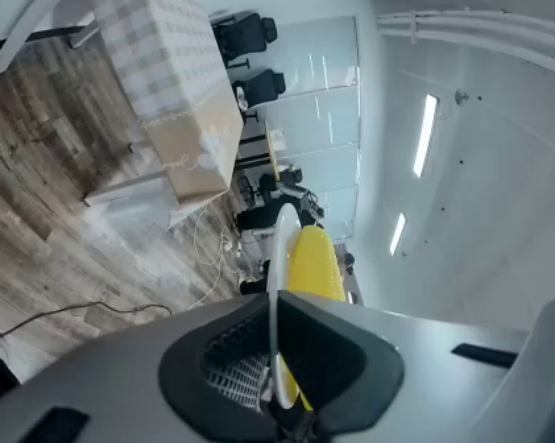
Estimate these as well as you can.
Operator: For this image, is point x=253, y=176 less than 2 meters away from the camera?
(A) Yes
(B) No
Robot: (B)
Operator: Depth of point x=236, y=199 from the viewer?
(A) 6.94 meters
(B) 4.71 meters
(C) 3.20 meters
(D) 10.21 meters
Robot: (C)
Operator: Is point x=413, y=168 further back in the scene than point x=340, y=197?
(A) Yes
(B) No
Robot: (B)
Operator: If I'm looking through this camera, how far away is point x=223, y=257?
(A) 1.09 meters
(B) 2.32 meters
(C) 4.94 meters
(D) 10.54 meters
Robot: (B)
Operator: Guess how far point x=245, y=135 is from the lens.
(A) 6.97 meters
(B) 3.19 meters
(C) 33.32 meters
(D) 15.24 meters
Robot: (B)
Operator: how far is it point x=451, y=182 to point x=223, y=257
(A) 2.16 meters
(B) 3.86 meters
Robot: (B)
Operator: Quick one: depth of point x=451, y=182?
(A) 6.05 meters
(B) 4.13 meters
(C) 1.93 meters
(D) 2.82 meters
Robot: (D)
